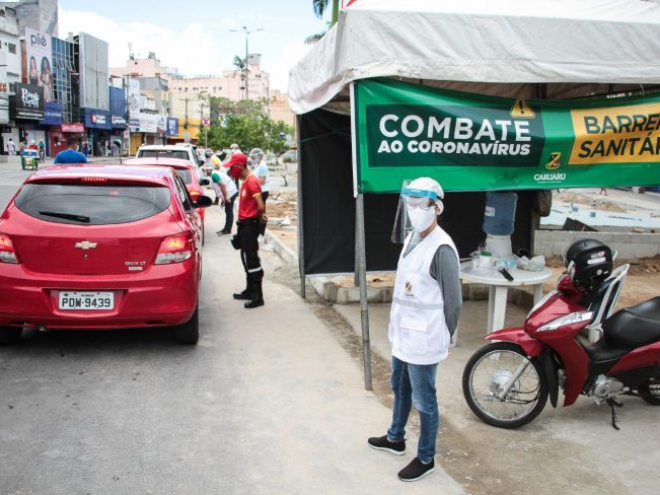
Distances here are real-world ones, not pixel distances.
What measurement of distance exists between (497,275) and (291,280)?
4081mm

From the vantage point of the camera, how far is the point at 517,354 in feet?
14.0

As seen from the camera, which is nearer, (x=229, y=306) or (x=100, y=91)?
(x=229, y=306)

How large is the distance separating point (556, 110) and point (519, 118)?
39cm

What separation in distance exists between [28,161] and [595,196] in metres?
28.9

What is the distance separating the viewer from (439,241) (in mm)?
3481

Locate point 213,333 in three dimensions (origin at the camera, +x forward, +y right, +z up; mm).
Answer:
(6485, -1233, -906)

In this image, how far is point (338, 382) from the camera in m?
5.19

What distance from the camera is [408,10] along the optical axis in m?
4.71

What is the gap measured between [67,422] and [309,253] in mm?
4107

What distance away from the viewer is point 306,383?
5143 mm

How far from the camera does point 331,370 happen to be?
5492mm

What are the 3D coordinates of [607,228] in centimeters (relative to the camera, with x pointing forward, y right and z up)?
(1279, 584, 39)

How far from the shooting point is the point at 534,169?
5314mm

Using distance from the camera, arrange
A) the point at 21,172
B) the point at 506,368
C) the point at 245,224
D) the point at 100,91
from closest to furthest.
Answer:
1. the point at 506,368
2. the point at 245,224
3. the point at 21,172
4. the point at 100,91

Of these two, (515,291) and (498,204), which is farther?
(515,291)

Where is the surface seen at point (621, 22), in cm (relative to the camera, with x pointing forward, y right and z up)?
(504, 242, 186)

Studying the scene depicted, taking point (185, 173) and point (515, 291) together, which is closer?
point (515, 291)

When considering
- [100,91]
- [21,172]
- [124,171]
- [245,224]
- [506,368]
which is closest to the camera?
[506,368]

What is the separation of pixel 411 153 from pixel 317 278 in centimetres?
378

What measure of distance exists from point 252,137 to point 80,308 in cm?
3334

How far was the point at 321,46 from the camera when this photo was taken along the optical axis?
5622 mm

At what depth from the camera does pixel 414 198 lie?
140 inches
